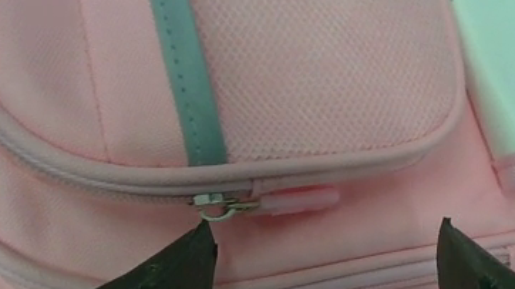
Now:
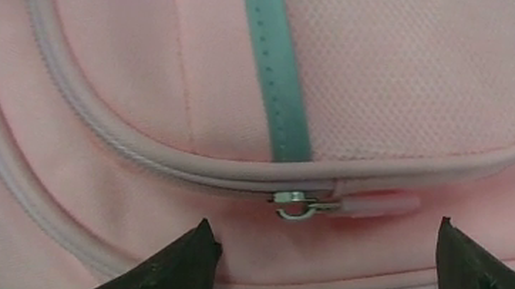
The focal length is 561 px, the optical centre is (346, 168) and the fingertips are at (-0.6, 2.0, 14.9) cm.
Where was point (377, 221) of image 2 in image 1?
[298, 217]
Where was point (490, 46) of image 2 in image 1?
[399, 44]
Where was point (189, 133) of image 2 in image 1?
[104, 143]
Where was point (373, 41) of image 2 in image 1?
[283, 45]
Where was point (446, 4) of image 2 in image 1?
[355, 6]
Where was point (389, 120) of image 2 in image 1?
[302, 119]
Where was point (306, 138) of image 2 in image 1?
[221, 142]
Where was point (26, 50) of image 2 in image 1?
out of view
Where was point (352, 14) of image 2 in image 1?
[261, 19]
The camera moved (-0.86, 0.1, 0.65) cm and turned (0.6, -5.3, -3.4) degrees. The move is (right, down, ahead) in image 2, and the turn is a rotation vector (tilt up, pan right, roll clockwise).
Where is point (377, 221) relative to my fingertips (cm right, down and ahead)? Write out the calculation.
In image 1: (298, 217)
Lens distortion: small
With the camera's turn undone = (298, 217) rotated by (-0.6, 5.3, 3.4) degrees = (347, 221)
Shift in x = 347 - 377 = -30 px
Pixels from centre = 347 - 346 = 1 px
Depth = (focal length * move right - pixels from centre * move ahead) / shift = (561 * (-0.86) - 1 * 0.65) / (-30) = (-482.46 - 0.65) / (-30) = -483.11 / (-30) = 16.1 cm
Right of the camera = (x - centre x) * depth / focal length = (377 - 346) * 16.1 / 561 = 0.9 cm
Down from the camera = (y - centre y) * depth / focal length = (221 - 168) * 16.1 / 561 = 1.5 cm
From the fingertips = (right, down, depth) - fingertips = (0.9, 1.5, 16.1) - (-0.6, 2.0, 14.9) = (1.5, -0.5, 1.2) cm
Would the fingertips close on that exact spot? maybe
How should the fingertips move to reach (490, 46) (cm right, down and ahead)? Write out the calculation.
In image 1: (399, 44)
Lens distortion: small
With the camera's turn undone = (399, 44) rotated by (-0.6, 5.3, 3.4) degrees = (459, 53)
Shift in x = 459 - 490 = -31 px
Pixels from centre = 459 - 346 = 113 px
Depth = (focal length * move right - pixels from centre * move ahead) / shift = (561 * (-0.86) - 113 * 0.65) / (-31) = (-482.46 - 73.45) / (-31) = -555.91 / (-31) = 17.9 cm
Right of the camera = (x - centre x) * depth / focal length = (490 - 346) * 17.9 / 561 = 4.6 cm
Down from the camera = (y - centre y) * depth / focal length = (46 - 168) * 17.9 / 561 = -3.9 cm
From the fingertips = (right, down, depth) - fingertips = (4.6, -3.9, 17.9) - (-0.6, 2.0, 14.9) = (5.2, -5.9, 3.0) cm
Would the fingertips close on that exact spot? no
